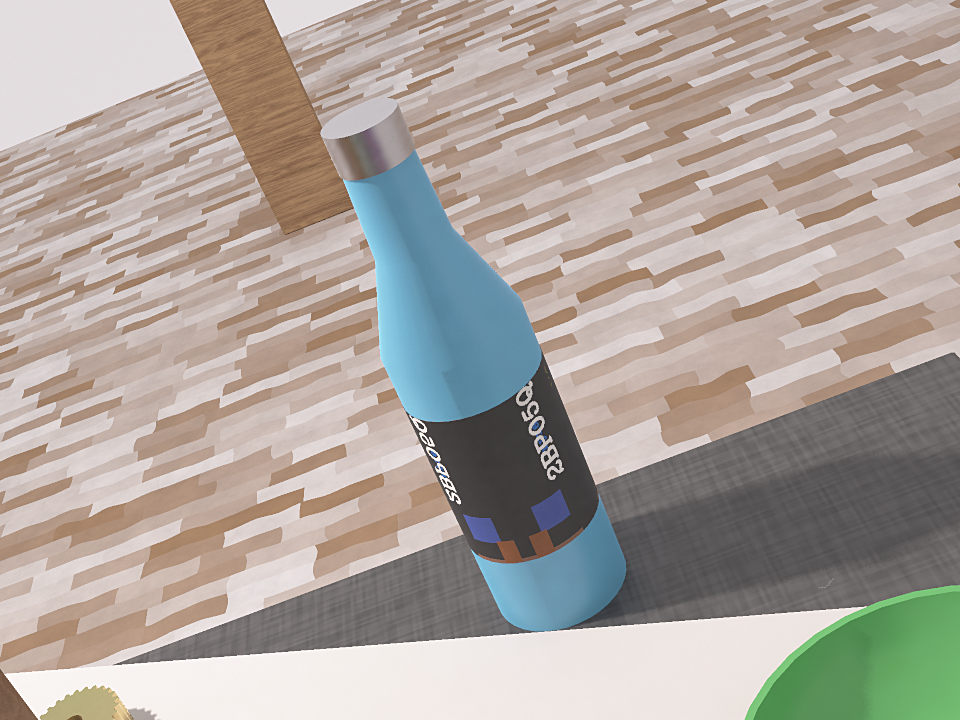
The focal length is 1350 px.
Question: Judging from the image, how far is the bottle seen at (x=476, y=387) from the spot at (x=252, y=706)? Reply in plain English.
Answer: My estimate is 7.8 inches.

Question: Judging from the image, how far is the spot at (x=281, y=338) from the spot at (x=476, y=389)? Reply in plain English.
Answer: My estimate is 90.2 inches.

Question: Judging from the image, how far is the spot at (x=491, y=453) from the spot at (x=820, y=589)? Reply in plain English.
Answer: My estimate is 5.6 inches.

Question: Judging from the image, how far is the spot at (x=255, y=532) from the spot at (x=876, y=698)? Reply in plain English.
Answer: My estimate is 71.5 inches.

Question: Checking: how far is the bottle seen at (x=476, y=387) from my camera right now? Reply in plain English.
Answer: Close to 20.1 inches.

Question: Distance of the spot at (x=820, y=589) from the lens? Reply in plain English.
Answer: Roughly 21.2 inches from the viewpoint.

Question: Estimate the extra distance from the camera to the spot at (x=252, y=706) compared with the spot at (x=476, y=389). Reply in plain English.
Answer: Just about 3.6 inches.

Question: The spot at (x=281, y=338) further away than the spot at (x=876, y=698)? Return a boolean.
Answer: True

